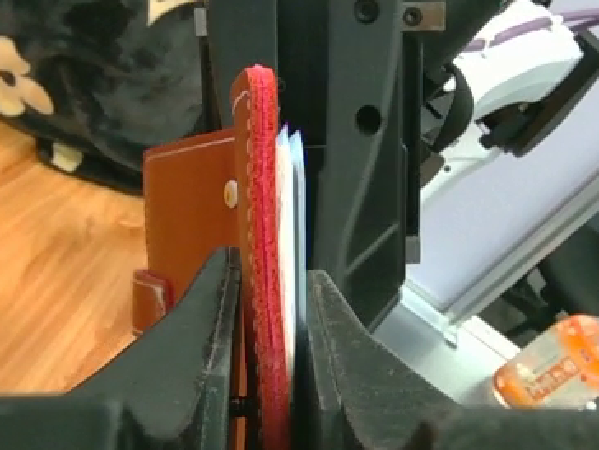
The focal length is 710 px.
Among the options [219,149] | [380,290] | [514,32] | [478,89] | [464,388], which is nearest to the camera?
[219,149]

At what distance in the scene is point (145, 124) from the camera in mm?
742

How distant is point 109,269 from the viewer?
2.330 ft

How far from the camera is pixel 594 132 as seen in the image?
32.89 inches

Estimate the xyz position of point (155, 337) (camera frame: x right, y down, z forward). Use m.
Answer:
(-0.020, 0.016, 0.100)

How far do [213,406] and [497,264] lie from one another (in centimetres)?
91.8

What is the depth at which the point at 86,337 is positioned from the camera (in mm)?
641

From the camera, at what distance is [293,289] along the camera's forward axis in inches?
4.75

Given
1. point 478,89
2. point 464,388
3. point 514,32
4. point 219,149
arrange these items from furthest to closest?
point 464,388, point 514,32, point 478,89, point 219,149

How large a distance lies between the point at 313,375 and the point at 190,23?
0.63 metres

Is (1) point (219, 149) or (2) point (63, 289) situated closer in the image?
(1) point (219, 149)

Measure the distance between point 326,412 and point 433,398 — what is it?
1.4cm

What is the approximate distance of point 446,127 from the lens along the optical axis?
14.41 inches

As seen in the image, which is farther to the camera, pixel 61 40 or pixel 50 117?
pixel 50 117

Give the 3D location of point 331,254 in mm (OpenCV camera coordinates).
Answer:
(8, 7, 185)

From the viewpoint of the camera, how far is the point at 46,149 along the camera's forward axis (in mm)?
757

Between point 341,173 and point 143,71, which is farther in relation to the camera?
point 143,71

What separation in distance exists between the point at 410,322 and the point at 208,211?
0.80 m

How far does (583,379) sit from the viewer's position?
867mm

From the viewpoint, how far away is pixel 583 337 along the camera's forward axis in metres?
0.87

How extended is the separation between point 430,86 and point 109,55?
44.3 centimetres

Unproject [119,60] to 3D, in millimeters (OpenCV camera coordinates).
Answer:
(-174, -159, 673)

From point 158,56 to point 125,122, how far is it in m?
0.09
